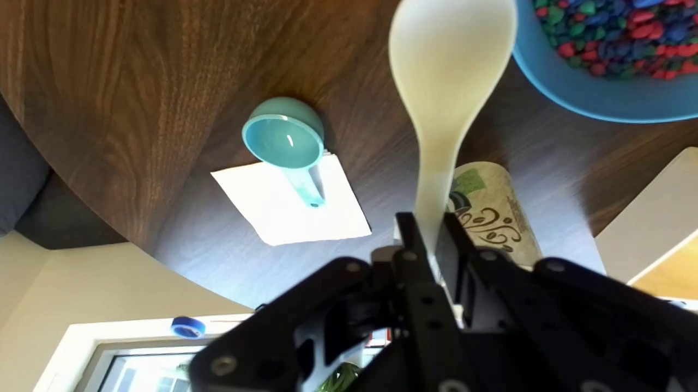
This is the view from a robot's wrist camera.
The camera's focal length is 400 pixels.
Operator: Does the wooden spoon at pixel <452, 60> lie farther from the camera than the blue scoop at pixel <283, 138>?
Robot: No
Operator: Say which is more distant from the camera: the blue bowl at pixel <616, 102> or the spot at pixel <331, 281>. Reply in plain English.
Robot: Comparing how far the blue bowl at pixel <616, 102> and the spot at pixel <331, 281> are from the camera, the farther is the blue bowl at pixel <616, 102>.
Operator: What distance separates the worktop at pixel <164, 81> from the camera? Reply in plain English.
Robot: The z-distance from the camera to the worktop at pixel <164, 81> is 31.3cm.
